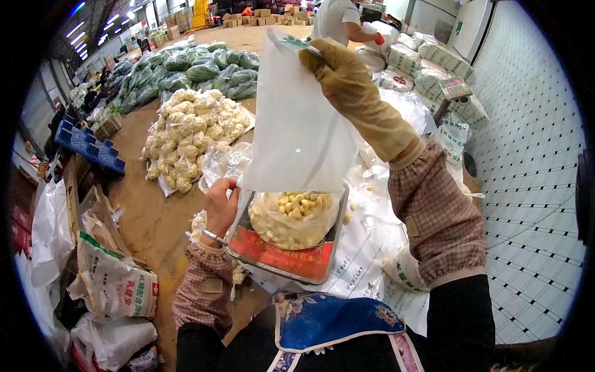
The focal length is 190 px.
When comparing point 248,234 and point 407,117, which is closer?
point 248,234

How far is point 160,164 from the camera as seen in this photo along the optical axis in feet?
4.419

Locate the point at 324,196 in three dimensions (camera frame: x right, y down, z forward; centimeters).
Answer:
(6.4, -0.3, 50.0)

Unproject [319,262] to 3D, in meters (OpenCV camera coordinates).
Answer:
(0.050, 0.172, 0.483)

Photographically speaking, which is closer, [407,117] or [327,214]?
[327,214]

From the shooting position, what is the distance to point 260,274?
1.133 meters

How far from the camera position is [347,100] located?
6.89 inches

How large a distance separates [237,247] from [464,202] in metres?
0.504

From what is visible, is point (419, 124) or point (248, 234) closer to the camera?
point (248, 234)

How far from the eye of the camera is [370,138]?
0.198 m

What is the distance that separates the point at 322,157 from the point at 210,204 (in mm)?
211

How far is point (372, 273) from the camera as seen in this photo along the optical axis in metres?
0.565

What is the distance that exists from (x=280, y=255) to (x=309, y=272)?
90mm

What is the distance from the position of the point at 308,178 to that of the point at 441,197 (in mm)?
231

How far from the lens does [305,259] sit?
488 mm

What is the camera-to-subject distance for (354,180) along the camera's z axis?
0.726 metres

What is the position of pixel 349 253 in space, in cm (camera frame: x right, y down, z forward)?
(15.8, 18.3, 58.6)

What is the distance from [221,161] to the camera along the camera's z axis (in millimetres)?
1059

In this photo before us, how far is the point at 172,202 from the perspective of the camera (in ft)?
4.663

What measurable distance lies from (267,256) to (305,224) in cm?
13.5

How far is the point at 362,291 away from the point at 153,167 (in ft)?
6.607
